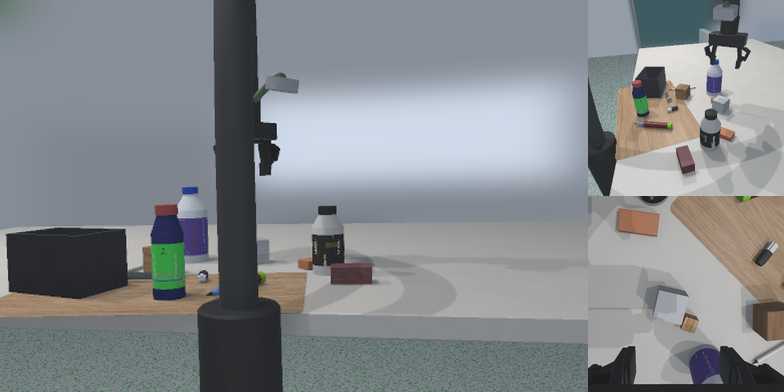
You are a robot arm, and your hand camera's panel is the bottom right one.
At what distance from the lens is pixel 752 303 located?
33.0 cm

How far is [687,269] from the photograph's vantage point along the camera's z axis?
0.994 feet

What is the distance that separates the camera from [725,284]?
12.47 inches

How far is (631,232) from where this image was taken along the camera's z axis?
266 millimetres

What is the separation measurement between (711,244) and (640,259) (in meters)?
0.114

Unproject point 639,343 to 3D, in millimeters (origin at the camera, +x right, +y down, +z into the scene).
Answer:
(-81, 85, 318)

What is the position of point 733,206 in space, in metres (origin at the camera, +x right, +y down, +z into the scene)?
(0.073, -0.134, 0.292)

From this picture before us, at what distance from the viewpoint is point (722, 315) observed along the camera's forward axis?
12.89 inches

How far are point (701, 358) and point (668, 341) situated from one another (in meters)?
0.065

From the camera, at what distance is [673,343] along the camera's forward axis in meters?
0.327

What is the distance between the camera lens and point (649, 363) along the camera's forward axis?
329mm

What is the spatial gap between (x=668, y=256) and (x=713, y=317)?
0.128 metres

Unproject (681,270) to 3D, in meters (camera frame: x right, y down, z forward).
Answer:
(-0.007, -0.037, 0.302)

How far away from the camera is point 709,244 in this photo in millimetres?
299

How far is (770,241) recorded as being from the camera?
311mm
